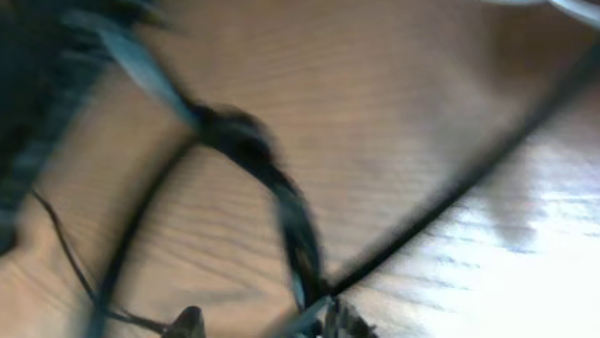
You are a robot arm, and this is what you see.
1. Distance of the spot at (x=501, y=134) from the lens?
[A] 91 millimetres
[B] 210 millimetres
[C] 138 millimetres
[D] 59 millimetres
[C]
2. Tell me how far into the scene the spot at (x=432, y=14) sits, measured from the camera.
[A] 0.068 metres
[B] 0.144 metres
[B]
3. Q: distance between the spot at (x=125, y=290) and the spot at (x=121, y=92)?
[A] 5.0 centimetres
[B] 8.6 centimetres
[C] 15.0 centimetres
[C]
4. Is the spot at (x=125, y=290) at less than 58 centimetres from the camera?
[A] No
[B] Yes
[B]
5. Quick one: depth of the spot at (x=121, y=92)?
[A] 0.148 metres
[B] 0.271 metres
[B]
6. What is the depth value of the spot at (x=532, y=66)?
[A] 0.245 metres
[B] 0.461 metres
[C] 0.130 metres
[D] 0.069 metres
[C]
